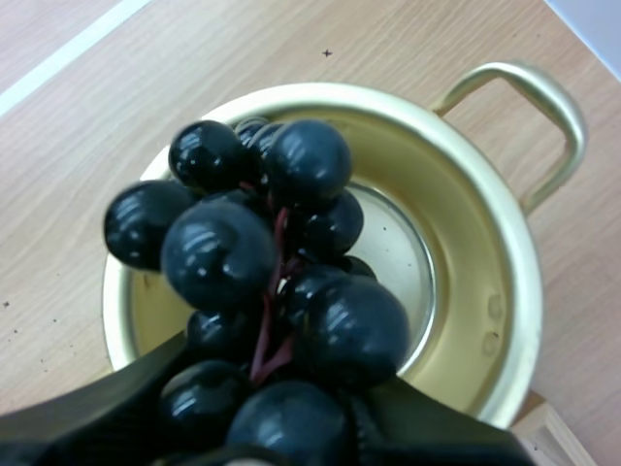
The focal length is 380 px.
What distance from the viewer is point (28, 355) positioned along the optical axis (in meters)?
0.22

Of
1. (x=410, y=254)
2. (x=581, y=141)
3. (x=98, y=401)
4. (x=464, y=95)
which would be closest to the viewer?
(x=98, y=401)

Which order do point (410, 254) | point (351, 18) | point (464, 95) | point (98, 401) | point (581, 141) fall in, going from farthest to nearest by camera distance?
point (351, 18) > point (410, 254) > point (464, 95) > point (581, 141) > point (98, 401)

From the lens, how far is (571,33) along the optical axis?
0.702ft

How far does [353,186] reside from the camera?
0.679 ft

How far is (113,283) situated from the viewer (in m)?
0.15

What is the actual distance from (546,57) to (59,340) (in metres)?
0.33

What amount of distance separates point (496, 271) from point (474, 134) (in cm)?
10.4

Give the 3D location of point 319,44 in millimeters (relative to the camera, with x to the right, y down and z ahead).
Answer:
(4, -116, 225)

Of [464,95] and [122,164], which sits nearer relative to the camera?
[464,95]

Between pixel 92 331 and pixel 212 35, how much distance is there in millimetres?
191

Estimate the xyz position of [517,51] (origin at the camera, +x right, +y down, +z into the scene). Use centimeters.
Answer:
(11.8, -10.7, 21.5)

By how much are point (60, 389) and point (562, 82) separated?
33.6cm

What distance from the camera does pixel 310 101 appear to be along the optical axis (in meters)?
0.15

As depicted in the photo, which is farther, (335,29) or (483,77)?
(335,29)

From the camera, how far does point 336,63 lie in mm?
223

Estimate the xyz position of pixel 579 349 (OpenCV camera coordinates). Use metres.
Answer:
(0.142, 0.060, 0.198)

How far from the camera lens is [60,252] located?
22.2cm

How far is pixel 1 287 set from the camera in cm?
22.2

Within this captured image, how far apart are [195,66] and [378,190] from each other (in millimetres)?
136

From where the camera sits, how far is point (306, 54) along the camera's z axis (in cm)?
22.5

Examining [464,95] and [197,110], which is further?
[197,110]

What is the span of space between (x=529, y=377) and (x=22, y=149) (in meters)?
0.29
